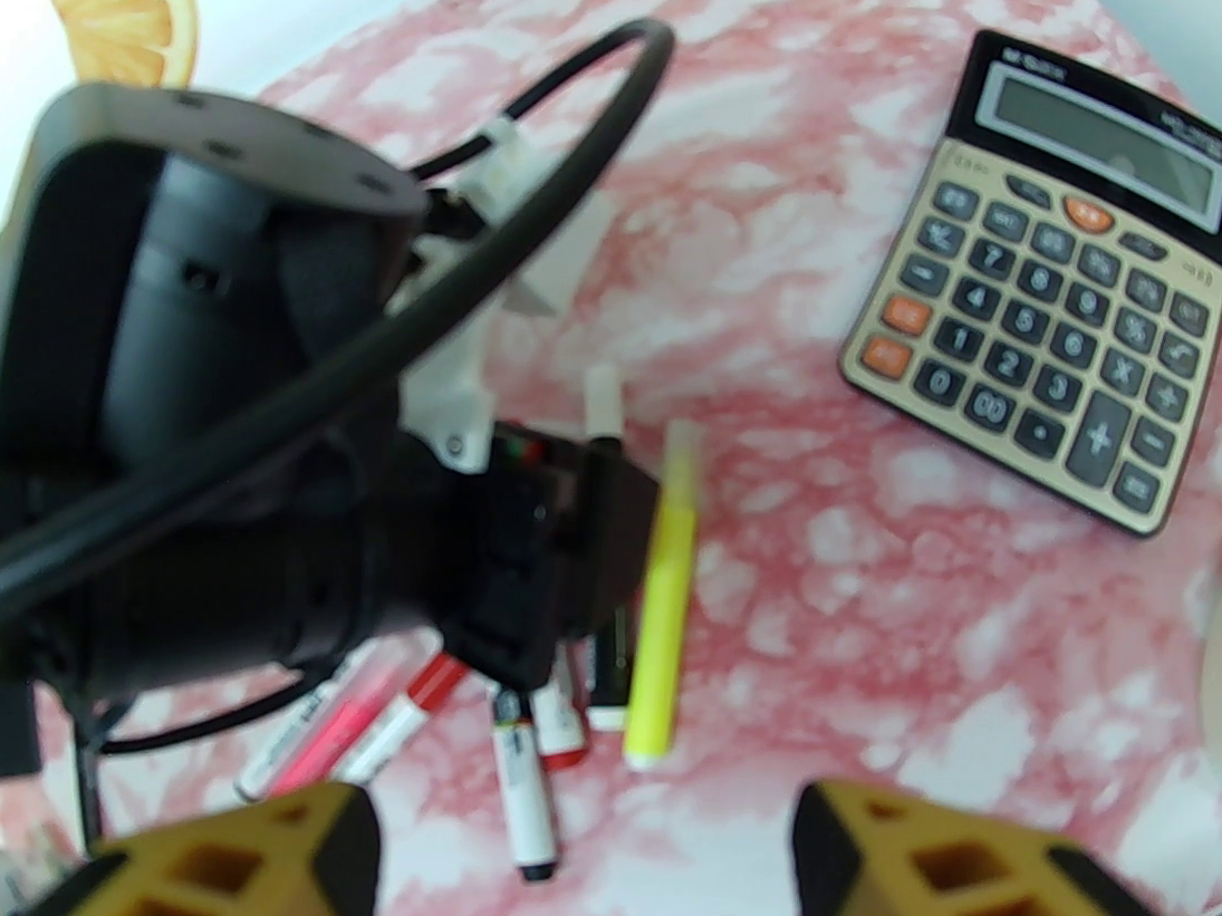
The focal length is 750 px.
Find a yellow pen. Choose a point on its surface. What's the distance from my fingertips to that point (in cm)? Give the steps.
Where the fingertips would meet: at (604, 831), depth ≈ 9.0 cm
Yellow pen: at (653, 738), depth ≈ 25.3 cm
Forward = object depth - fingertip depth = 25.3 - 9.0 = 16.3 cm
Right of the fingertips ≈ 2.1 cm
Down from the fingertips ≈ 5.0 cm
Distance = sqrt(forward^2 + right^2 + down^2) = sqrt(16.3^2 + 2.1^2 + 5.0^2) = 17.2 cm
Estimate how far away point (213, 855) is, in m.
0.069
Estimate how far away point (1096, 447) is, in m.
0.218
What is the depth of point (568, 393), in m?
0.324
